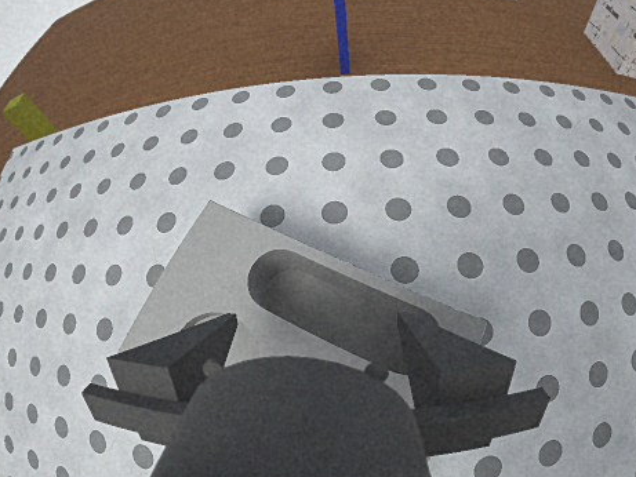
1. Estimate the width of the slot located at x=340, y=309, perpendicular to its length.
About 0.033 m
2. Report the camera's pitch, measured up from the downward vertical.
About 25°
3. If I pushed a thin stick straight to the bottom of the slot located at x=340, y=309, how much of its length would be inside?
About 0.032 m
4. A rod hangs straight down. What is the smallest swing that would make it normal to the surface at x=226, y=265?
About 0°
